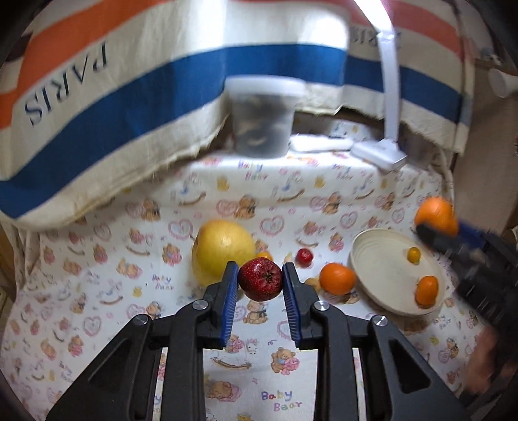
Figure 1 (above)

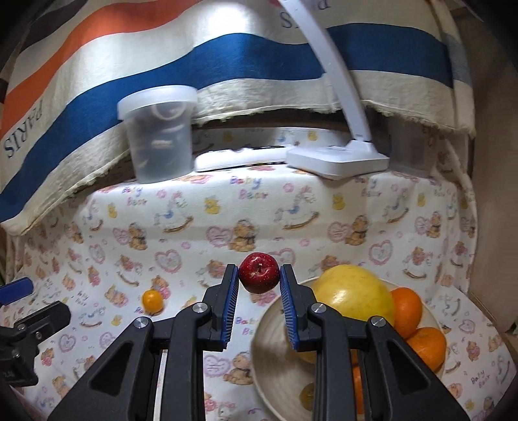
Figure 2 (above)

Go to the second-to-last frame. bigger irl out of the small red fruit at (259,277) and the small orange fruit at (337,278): the small orange fruit
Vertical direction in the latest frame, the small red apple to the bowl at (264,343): down.
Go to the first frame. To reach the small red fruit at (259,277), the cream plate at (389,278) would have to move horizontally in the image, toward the left.
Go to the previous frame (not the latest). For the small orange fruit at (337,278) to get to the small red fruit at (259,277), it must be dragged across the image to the left.
